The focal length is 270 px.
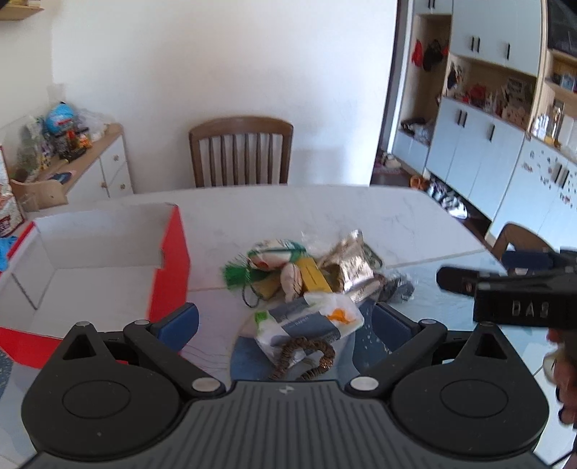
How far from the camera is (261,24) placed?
86.7 centimetres

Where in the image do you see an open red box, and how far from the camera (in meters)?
(170, 267), 0.289 meters

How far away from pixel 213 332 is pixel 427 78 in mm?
3370

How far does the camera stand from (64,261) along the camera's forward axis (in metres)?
0.36

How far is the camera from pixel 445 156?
7.072ft

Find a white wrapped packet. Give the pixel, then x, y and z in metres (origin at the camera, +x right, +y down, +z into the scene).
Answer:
[310,319], at (0.027, 0.084, 0.278)

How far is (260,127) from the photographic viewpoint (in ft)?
3.57

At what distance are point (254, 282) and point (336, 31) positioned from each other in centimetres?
118.2

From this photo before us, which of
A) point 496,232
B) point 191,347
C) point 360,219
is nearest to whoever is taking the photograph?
point 191,347

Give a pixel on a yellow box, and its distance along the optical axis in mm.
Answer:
(315, 277), 363 mm

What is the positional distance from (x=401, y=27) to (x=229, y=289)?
3.26 m

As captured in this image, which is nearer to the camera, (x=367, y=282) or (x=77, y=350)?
(x=77, y=350)

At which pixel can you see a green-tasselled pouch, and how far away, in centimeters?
[274,254], 35.3 centimeters

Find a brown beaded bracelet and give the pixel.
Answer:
(307, 355)

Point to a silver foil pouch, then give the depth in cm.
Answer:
(349, 266), 36.5 cm

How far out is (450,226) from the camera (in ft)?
1.81

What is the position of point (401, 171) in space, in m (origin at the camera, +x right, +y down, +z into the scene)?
(1.312, -0.775, 2.788)

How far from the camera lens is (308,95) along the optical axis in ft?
3.69

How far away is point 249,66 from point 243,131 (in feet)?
0.99

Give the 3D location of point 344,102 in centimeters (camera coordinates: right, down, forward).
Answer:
(28.7, -67.5, 118.1)

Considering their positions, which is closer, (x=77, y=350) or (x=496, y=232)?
(x=77, y=350)

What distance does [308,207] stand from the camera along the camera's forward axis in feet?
1.84

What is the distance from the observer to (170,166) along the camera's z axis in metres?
1.17
